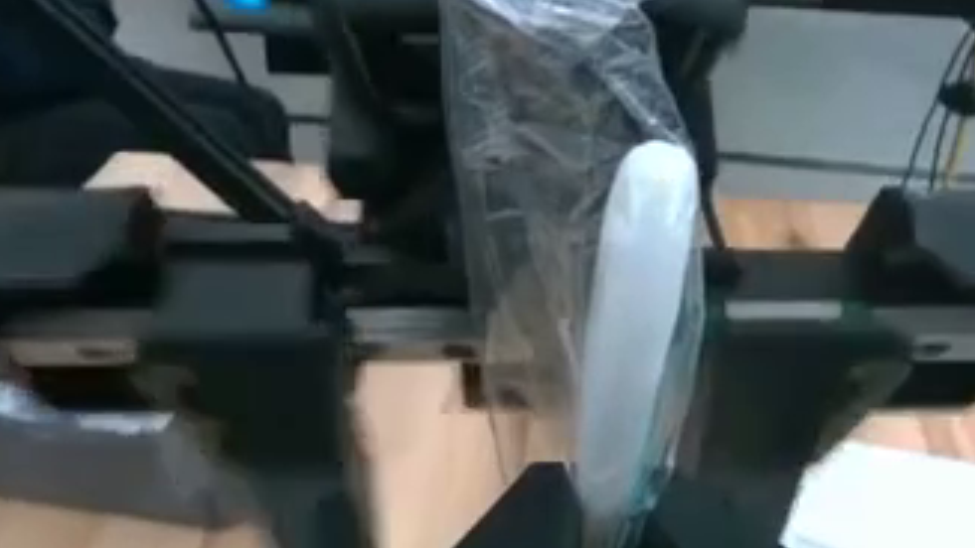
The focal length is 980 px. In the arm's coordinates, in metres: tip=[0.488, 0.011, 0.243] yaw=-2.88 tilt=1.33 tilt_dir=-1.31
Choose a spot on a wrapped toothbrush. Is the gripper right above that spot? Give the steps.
Wrapped toothbrush: at (612, 391)
Going straight down, the gripper lands at: (620, 500)
Error right in the picture: about -0.003 m
Error up in the picture: about -0.004 m
Picture right, in the arm's axes = (cos(yaw), sin(yaw)) = (cos(-2.88), sin(-2.88)) = (-0.966, -0.259)
Picture up, in the arm's axes = (-sin(yaw), cos(yaw)) = (0.259, -0.966)
Move = error right * picture right + error up * picture up = -0.003 * (-0.966, -0.259) + (-0.004) * (0.259, -0.966) = (0.002, 0.005) m
Goal = tip + move = (0.488, 0.011) + (0.002, 0.005) = (0.490, 0.016) m
Distance to move = sqrt(0.002^2 + 0.005^2) = 0.005 m
Lined up (within 0.02 m)? 0.005 < 0.02, so yes
